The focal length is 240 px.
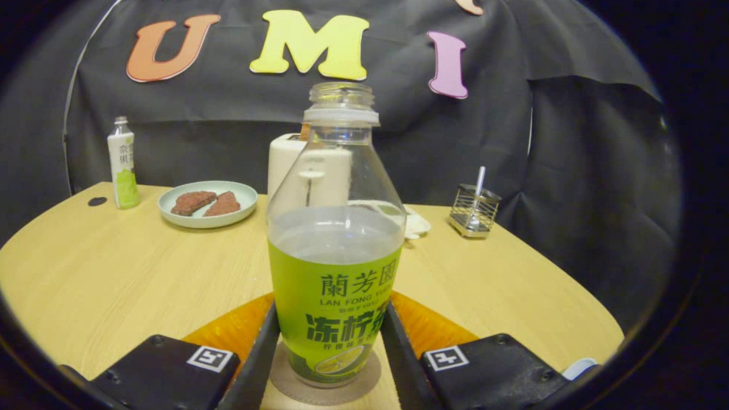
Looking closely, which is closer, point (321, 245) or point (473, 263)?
point (321, 245)

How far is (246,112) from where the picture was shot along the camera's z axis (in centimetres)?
50.7

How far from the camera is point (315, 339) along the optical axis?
0.327 ft

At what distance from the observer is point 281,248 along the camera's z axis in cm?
9.2

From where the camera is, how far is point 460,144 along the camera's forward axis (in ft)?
2.390

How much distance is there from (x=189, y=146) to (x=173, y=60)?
31.3 centimetres

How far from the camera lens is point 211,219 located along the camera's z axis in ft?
1.085

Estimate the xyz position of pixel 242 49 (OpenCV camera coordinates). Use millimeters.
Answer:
(-308, -481, 434)

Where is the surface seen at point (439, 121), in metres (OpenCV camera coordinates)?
(0.244, -0.297, 0.680)

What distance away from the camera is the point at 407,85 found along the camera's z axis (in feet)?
1.996

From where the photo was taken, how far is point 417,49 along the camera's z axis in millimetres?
571

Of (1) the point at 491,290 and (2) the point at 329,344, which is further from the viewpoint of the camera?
(1) the point at 491,290

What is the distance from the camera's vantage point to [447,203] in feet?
2.607

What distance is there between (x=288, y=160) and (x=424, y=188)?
1.746 ft

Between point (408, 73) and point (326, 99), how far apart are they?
2.148 ft

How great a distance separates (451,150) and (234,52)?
0.739m

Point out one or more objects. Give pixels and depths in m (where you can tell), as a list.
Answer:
- small green-and-white bottle (122, 163)
- white toaster (286, 159): 0.303 m
- clear uncapped bottle (334, 262)
- round brown coaster (290, 389)
- wire holder (474, 211)
- pale plate (173, 214): 0.304 m

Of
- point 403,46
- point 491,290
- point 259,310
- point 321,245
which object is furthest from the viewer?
point 403,46
